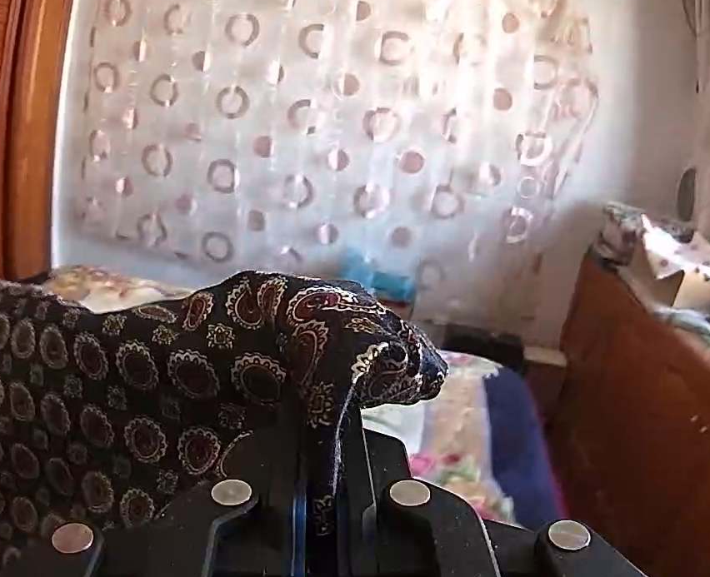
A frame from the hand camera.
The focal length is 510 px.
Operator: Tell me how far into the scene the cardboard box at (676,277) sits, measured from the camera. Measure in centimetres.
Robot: 141.1
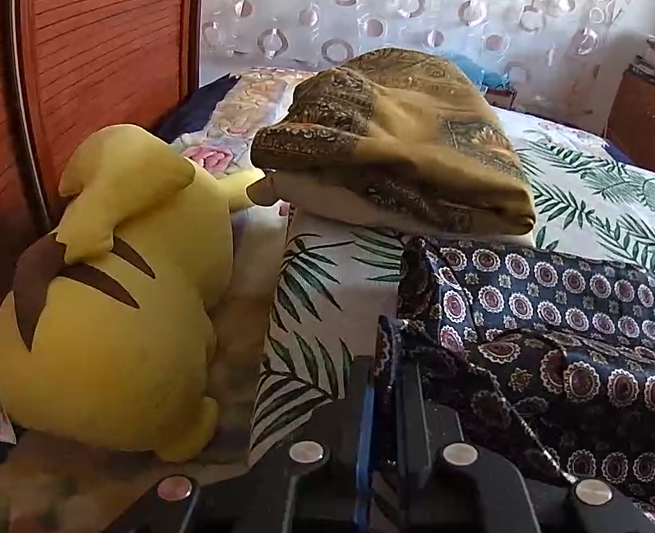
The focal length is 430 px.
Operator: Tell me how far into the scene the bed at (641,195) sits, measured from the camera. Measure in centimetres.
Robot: 36.7
